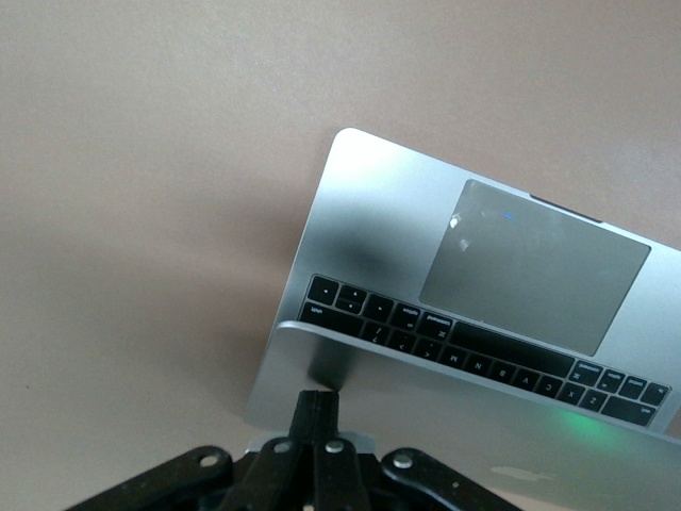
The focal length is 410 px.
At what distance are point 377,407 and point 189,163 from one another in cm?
17.7

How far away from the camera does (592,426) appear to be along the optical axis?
0.211 metres

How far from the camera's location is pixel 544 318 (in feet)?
0.911

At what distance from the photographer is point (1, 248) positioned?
256 millimetres

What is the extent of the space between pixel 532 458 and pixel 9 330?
335 mm

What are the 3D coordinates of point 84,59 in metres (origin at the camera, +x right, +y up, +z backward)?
(-0.146, 0.113, -0.230)

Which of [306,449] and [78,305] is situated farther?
[78,305]

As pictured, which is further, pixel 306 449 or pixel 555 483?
pixel 555 483

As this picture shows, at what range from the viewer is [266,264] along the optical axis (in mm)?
266

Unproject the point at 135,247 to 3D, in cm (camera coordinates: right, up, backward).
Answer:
(-13.2, 0.8, -26.0)

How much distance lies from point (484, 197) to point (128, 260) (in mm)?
228

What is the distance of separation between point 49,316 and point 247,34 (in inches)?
8.62

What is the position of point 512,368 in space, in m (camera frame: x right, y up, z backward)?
(0.118, -0.076, -0.287)

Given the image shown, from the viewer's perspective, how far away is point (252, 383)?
28.6cm

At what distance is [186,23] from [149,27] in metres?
0.021

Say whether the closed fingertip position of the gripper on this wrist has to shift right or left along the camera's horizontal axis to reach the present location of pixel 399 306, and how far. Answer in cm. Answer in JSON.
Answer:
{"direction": "right", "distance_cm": 4.7}

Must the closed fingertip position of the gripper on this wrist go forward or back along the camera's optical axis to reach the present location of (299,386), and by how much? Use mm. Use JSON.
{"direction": "forward", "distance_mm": 47}

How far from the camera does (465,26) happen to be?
234 mm

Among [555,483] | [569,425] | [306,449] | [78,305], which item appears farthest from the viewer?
[78,305]

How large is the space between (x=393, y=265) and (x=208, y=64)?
0.161 metres

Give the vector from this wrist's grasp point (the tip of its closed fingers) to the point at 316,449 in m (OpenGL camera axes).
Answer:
(0.003, 0.008, 0.047)

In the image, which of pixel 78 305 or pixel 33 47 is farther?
pixel 78 305

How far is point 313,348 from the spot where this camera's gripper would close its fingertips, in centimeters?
4.2

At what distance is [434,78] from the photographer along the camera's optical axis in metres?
0.241

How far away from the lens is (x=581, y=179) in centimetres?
26.0

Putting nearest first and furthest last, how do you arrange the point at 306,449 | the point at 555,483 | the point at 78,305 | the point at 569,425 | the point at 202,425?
the point at 306,449 → the point at 569,425 → the point at 555,483 → the point at 78,305 → the point at 202,425

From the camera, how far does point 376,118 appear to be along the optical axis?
0.246 metres
